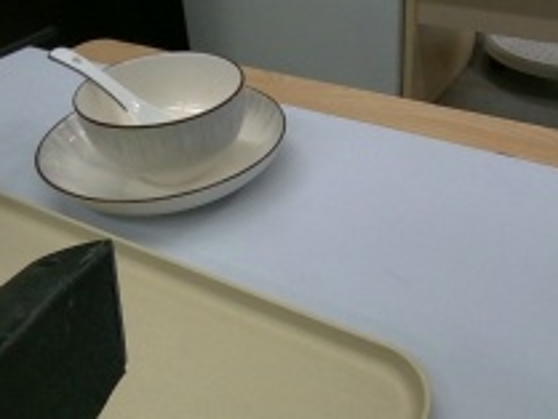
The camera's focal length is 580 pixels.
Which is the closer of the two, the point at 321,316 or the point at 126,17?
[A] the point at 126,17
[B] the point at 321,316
[B]

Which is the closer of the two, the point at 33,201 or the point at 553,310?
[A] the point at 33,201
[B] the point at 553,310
[B]

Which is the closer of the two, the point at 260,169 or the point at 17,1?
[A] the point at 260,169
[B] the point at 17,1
[A]

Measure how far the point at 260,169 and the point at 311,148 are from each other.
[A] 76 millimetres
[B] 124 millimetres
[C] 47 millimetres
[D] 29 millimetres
[A]

